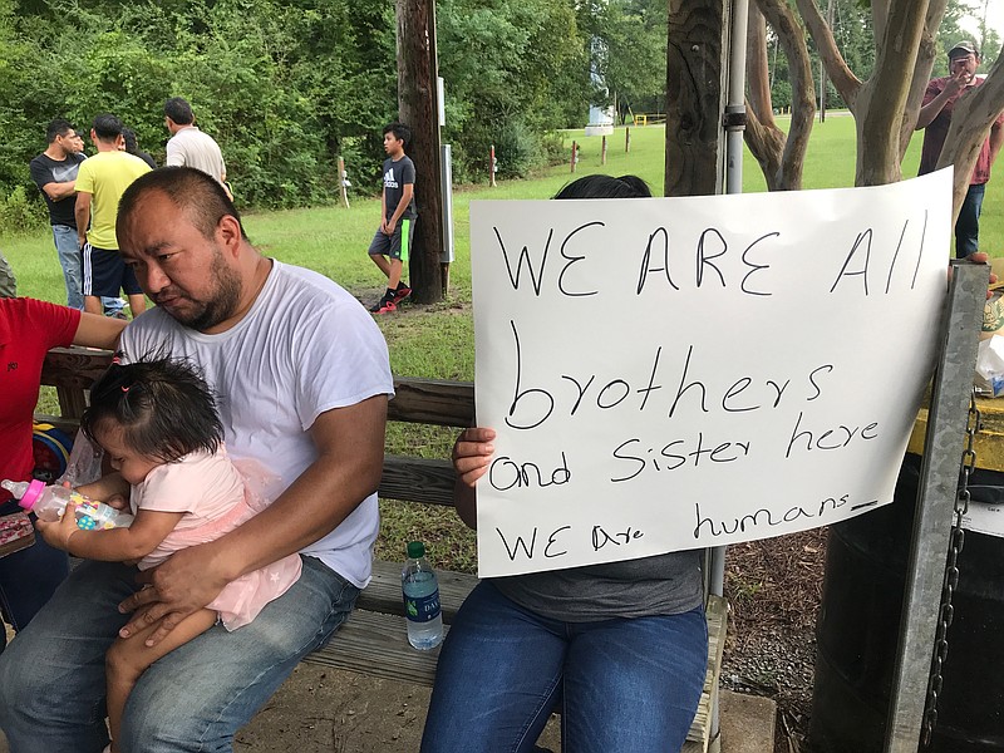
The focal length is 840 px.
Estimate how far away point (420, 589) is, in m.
2.055
